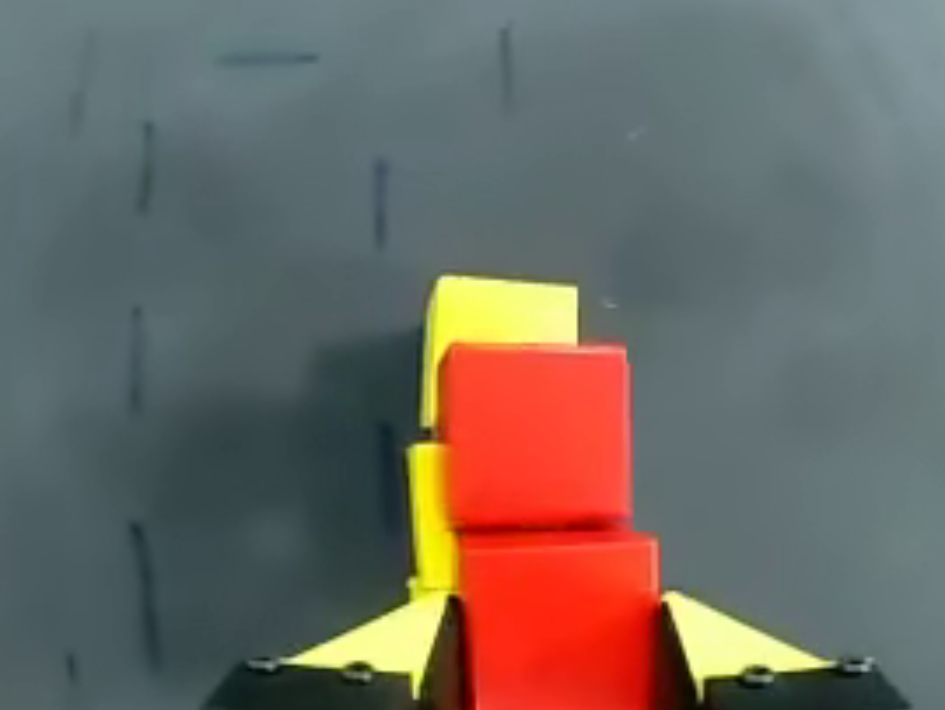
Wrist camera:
The span of the top red cube at pixel 533,428 from edge to edge is 2.9 cm.
